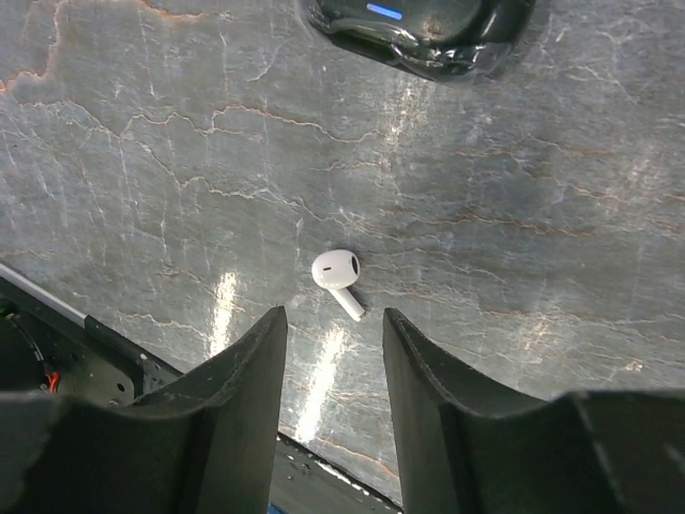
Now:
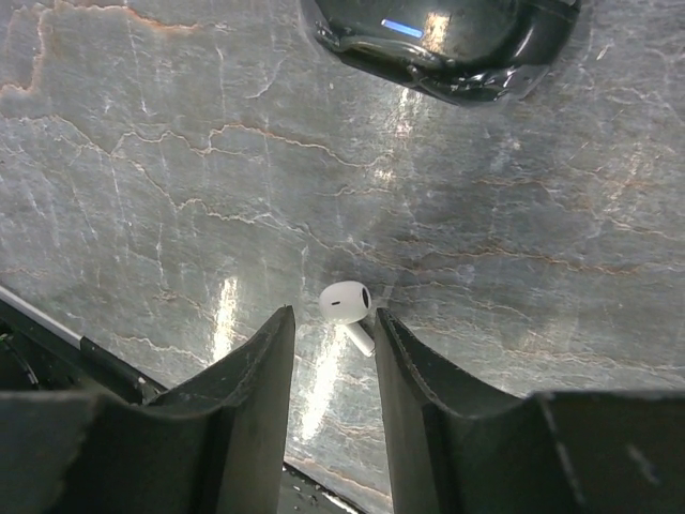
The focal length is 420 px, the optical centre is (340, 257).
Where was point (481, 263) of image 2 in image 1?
[459, 230]
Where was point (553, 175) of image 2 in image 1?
[521, 146]
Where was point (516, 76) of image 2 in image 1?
[482, 52]
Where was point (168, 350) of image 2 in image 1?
[170, 325]
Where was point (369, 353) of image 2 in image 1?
[358, 319]
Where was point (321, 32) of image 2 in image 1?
[314, 16]
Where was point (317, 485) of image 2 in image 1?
[310, 454]
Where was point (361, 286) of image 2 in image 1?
[350, 254]
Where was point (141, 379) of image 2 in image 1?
[143, 355]
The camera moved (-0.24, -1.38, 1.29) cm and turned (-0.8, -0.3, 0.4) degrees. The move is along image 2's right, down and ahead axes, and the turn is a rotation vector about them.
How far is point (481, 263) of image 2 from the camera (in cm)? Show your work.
Match in image 1: (459, 230)
Lens distortion: small
Corrected for the turn = (459, 230) rotated by (0.8, 0.3, -0.4) degrees = (461, 223)
Shift in y = 223 - 263 = -40 px
Pixels from centre = 223 - 257 = -34 px
Depth = (focal length · move down - pixels from centre · move ahead) / shift = (420 · (-1.38) - (-34) · 1.29) / (-40) = (-579.6 - (-43.86)) / (-40) = -535.74 / (-40) = 13.4 cm
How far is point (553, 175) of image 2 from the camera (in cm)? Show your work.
Match in image 1: (521, 146)
Lens distortion: small
Corrected for the turn = (521, 146) rotated by (0.8, 0.3, -0.4) degrees = (524, 138)
Shift in y = 138 - 175 = -37 px
Pixels from centre = 138 - 257 = -119 px
Depth = (focal length · move down - pixels from centre · move ahead) / shift = (420 · (-1.38) - (-119) · 1.29) / (-37) = (-579.6 - (-153.51)) / (-37) = -426.09 / (-37) = 11.5 cm
